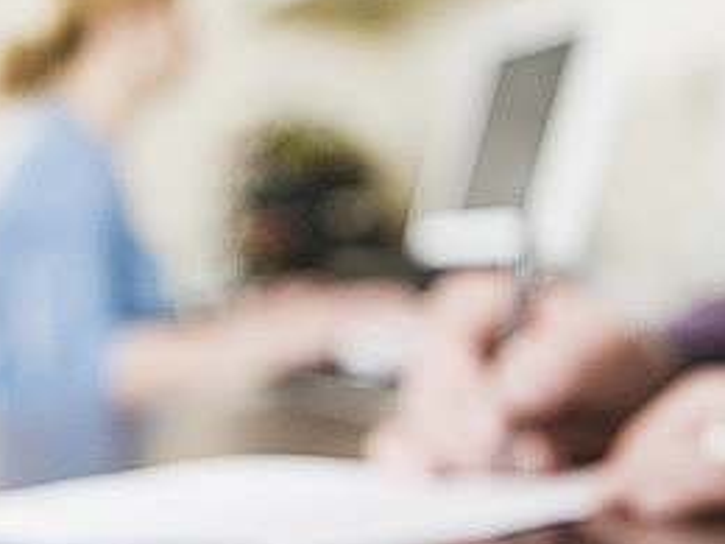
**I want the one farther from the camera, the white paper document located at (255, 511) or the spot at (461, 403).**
the spot at (461, 403)

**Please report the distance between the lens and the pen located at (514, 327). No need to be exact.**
121 centimetres

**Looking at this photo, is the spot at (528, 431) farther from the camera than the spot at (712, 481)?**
yes

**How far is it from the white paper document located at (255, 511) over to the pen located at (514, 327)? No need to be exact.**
29 centimetres

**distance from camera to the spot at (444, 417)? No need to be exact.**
114 centimetres

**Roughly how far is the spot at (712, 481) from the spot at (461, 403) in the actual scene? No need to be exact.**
18 centimetres

